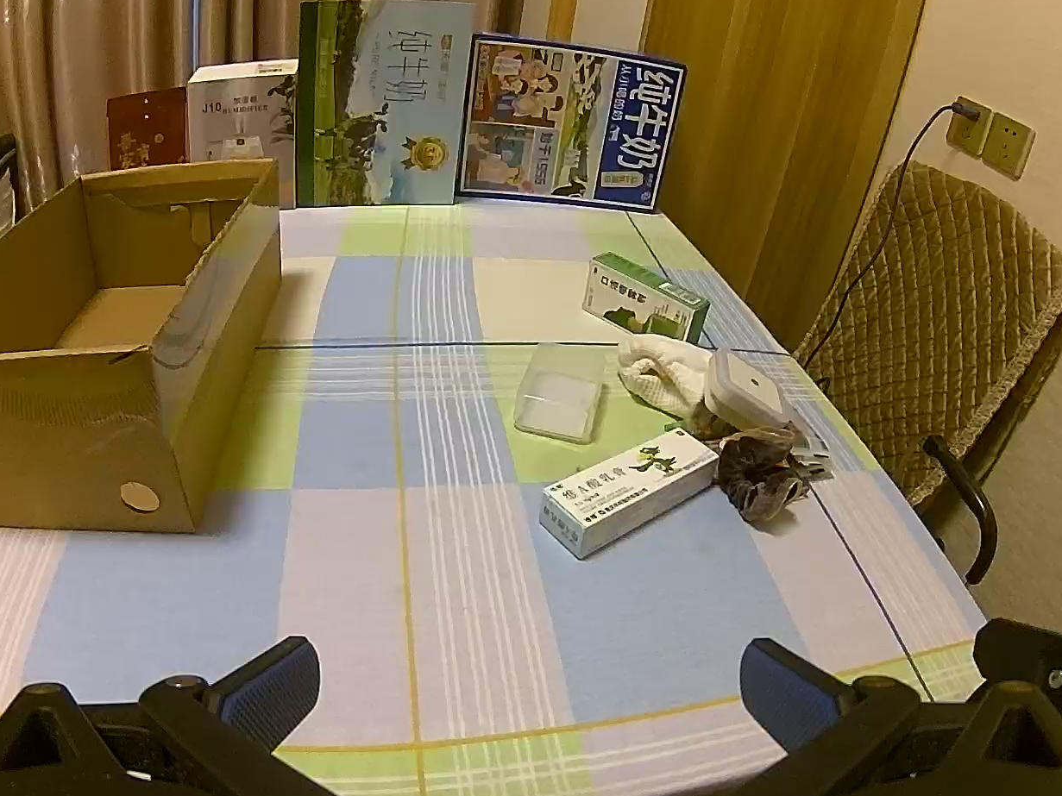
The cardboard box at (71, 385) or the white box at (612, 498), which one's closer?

It looks like the cardboard box is nearer.

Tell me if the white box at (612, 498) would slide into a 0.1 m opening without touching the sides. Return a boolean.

True

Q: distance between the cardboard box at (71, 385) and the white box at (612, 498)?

Around 0.313 m.

